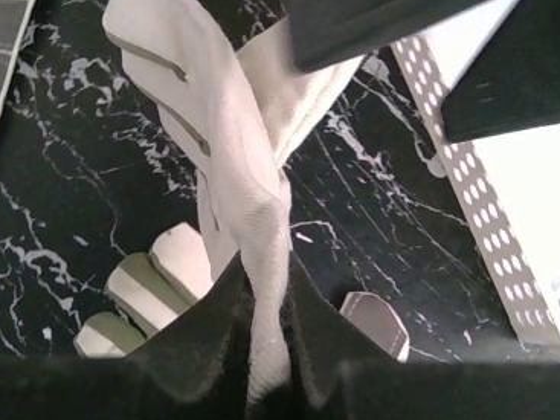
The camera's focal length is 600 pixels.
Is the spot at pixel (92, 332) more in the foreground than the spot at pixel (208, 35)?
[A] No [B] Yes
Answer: A
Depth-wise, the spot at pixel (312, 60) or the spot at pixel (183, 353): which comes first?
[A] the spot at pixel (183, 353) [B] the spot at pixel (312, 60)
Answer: A
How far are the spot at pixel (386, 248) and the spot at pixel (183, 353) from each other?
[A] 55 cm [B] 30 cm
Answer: B
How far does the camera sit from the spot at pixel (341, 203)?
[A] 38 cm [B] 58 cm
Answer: A
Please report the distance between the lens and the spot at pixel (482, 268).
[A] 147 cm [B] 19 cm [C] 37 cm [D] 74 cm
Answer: C
